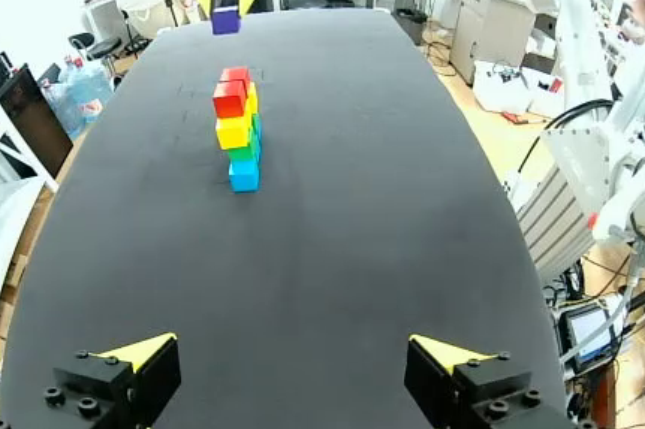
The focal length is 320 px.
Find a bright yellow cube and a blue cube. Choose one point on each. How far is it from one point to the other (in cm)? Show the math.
Bright yellow cube: at (232, 129), depth ≈ 32.5 cm
Blue cube: at (244, 172), depth ≈ 36.5 cm
Difference across the image ≈ 4.3 cm
Depth difference = 36.5 - 32.5 = 4.0 cm
Straight-line distance = √(difference across the image² + depth difference²) = √(4.3² + 4.0²) = 5.9 cm
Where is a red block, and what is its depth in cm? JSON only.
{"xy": [228, 94], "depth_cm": 31.0}
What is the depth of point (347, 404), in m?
0.242
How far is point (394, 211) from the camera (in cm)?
35.2
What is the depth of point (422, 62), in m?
0.555
